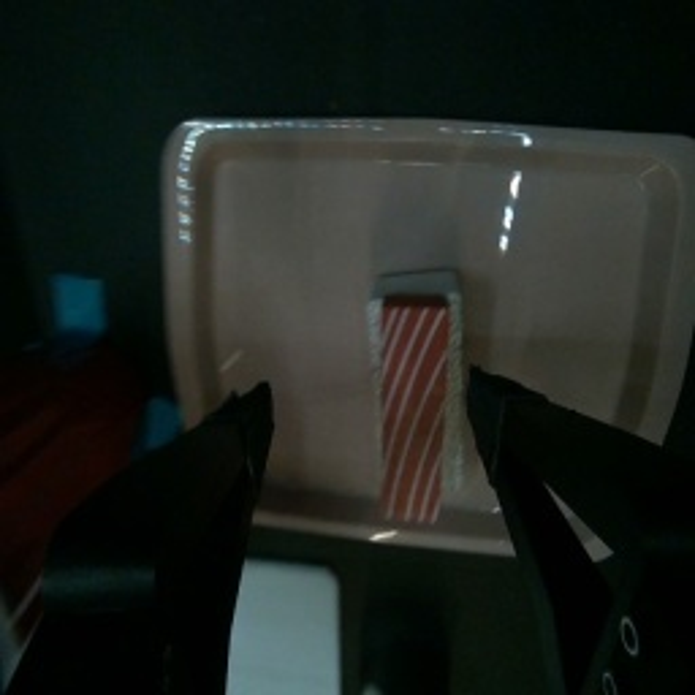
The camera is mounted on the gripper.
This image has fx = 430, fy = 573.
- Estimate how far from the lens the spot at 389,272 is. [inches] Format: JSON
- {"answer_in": 8}
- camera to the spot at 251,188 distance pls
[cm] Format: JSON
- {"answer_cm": 19}
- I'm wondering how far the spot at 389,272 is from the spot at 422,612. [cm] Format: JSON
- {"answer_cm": 15}
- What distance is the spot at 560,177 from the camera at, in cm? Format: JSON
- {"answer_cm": 18}
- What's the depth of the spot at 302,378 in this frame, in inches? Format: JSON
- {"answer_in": 8}
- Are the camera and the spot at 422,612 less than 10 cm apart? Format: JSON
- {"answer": false}
